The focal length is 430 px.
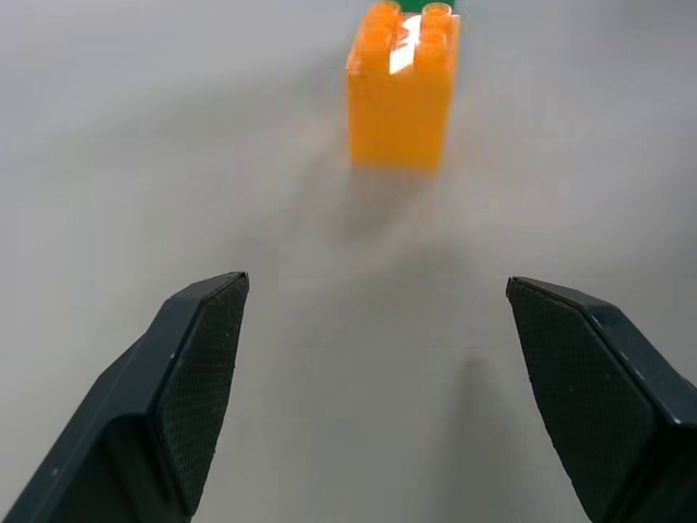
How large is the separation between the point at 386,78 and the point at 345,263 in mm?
64

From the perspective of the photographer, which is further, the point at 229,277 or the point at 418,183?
the point at 418,183

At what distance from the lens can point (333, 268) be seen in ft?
0.482

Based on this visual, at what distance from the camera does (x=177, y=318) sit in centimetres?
7.0

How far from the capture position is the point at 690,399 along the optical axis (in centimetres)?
5.8

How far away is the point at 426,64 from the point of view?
0.451 feet

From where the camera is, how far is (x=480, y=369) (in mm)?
117

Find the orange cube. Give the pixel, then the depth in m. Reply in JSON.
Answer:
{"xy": [403, 87], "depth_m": 0.144}

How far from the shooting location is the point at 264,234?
161 mm

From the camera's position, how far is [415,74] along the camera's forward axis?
0.140 metres

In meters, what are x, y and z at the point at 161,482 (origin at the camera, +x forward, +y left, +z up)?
(0.062, 0.027, -0.032)

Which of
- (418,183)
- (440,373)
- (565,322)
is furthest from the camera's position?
(418,183)

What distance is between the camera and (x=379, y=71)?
0.467 feet

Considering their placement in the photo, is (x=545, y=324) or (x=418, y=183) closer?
(x=545, y=324)

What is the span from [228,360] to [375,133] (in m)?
0.108

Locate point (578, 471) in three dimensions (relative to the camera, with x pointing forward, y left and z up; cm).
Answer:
(7.1, -3.9, -3.5)

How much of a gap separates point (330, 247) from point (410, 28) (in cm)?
8.4
